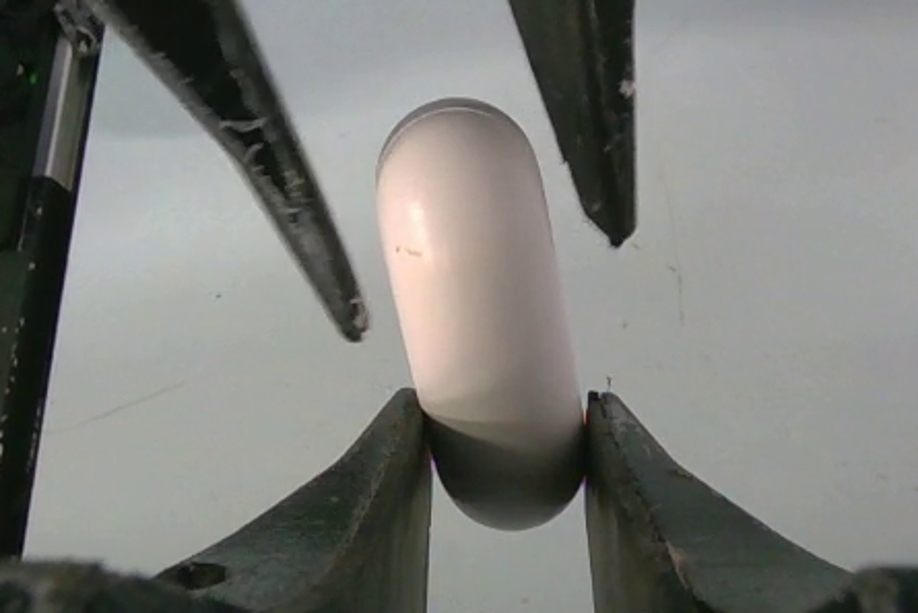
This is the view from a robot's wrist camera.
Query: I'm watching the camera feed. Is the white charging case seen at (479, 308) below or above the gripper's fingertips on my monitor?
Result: above
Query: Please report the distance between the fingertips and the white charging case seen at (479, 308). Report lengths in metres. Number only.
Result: 0.035
